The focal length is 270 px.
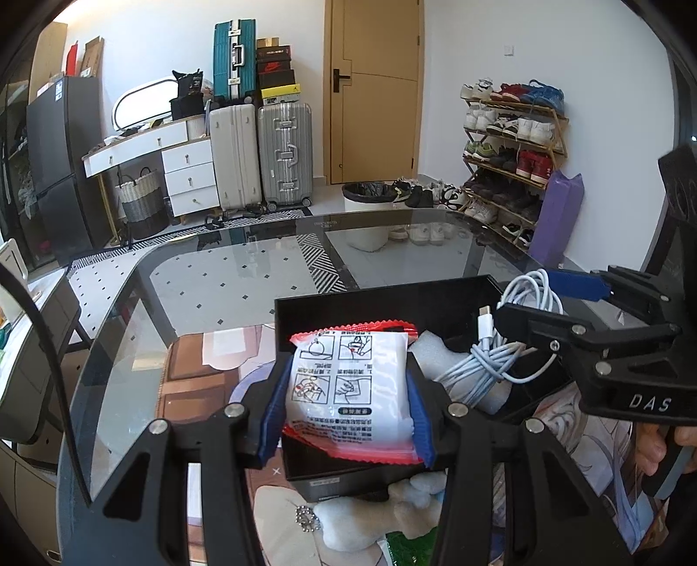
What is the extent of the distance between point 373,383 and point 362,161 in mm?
2434

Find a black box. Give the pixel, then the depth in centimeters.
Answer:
[375, 305], 19.1 centimeters

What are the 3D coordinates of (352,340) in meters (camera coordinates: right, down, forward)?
(0.002, 0.022, 0.114)

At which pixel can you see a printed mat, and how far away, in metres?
(196,379), 0.198 metres

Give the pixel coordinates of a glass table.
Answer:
(218, 296)

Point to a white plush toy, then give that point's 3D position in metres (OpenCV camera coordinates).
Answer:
(370, 518), at (0.013, 0.122, 0.103)

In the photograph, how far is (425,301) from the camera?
0.20m

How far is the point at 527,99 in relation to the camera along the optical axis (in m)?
0.87

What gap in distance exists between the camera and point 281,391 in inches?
3.66

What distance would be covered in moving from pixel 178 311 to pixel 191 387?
0.411 feet

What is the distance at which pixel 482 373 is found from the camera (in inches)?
5.27

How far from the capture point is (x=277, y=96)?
1.36 meters

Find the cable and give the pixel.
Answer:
(492, 361)

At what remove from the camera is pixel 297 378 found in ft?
0.34

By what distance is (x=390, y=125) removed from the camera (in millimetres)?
2075

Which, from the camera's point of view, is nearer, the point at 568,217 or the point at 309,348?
the point at 309,348

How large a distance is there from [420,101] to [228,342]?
265.1 centimetres

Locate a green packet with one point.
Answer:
(405, 544)

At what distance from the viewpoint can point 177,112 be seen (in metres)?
1.16

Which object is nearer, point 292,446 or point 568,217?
point 292,446

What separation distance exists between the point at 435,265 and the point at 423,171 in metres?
2.34

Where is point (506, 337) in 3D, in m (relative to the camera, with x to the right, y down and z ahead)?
(0.084, 0.025, 0.121)

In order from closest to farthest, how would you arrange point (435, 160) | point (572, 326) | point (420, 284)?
point (572, 326) < point (420, 284) < point (435, 160)
